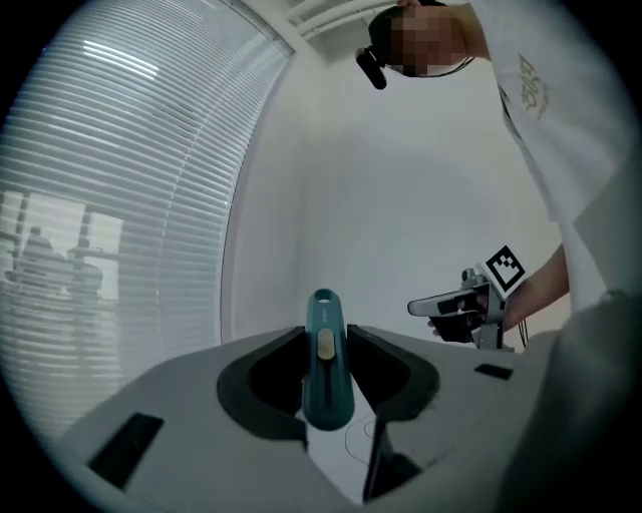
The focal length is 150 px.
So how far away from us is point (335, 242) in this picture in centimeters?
53 cm.
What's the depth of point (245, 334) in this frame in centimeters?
38 cm.
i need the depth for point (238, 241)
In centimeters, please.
38 cm.
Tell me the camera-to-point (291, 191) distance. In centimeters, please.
55 cm.
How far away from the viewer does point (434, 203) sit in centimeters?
38 cm.
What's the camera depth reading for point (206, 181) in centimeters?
30 cm.
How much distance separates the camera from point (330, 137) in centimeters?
61 cm.
